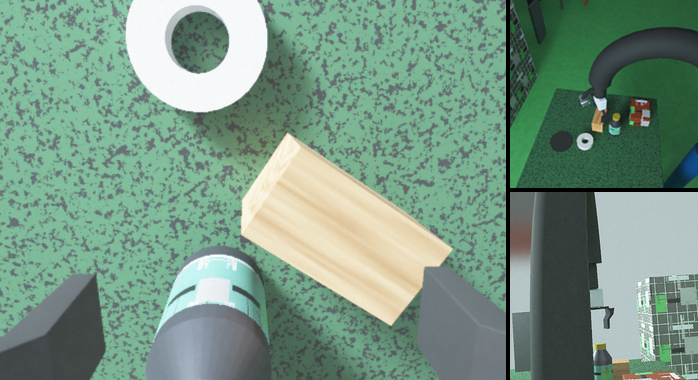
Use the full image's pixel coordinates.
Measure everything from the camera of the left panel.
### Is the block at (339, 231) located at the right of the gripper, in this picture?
Yes

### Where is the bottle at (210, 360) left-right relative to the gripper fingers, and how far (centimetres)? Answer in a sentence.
Measured sideways from the fingers, the position of the bottle at (210, 360) is 1.9 cm to the left.

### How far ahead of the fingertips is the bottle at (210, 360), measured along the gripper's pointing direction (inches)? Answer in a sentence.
In the pointing direction, the distance still to close between the jaws and the bottle at (210, 360) is 1.9 in.

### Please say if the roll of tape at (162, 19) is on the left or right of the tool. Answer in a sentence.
The roll of tape at (162, 19) is positioned to the gripper's left.

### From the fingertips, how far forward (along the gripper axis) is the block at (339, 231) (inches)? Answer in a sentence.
The approach-axis offset between the TCP and the block at (339, 231) is 3.4 in.

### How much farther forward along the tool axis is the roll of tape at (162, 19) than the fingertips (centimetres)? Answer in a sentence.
To be level with the roll of tape at (162, 19), the gripper must still advance 12.7 cm.

